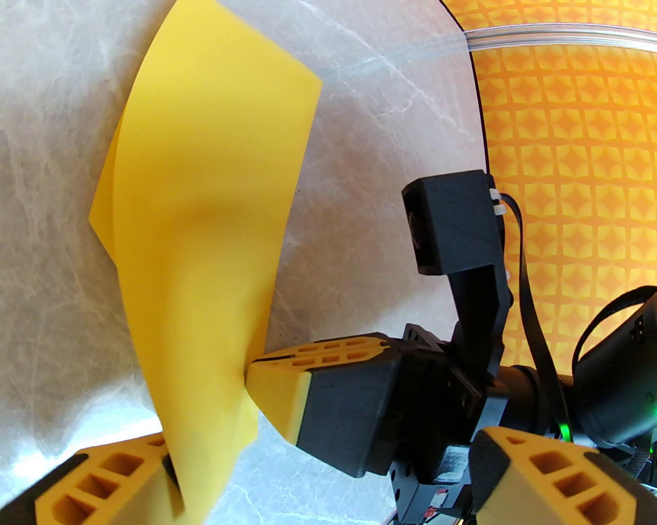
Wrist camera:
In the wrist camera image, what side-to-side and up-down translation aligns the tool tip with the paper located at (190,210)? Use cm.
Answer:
Left 4.6 cm / up 4.7 cm.
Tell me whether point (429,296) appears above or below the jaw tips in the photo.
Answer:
Above.
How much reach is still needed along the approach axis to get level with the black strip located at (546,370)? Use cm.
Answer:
Approximately 3.0 cm.
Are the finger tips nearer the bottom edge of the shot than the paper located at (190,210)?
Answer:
Yes.
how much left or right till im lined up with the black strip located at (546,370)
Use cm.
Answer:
Right 10.7 cm.
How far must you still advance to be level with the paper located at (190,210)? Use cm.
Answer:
Approximately 6.7 cm.
